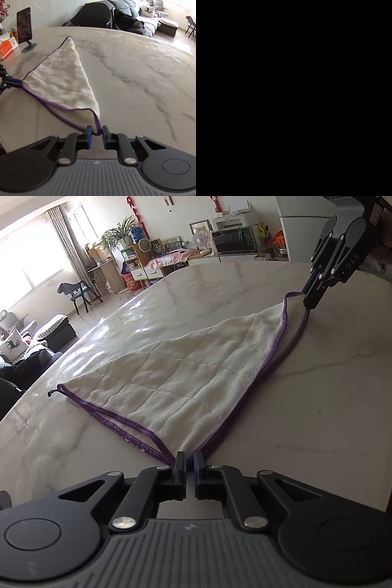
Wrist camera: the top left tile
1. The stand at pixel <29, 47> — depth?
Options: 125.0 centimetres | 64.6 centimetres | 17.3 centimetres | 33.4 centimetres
33.4 centimetres
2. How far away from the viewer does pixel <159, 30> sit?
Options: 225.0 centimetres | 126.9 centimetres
225.0 centimetres
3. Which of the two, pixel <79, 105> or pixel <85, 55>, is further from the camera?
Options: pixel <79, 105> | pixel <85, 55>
pixel <85, 55>
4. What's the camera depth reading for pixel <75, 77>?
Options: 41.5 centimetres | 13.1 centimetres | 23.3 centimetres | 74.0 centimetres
23.3 centimetres
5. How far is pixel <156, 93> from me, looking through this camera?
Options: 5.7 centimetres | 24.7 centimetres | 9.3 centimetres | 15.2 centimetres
24.7 centimetres
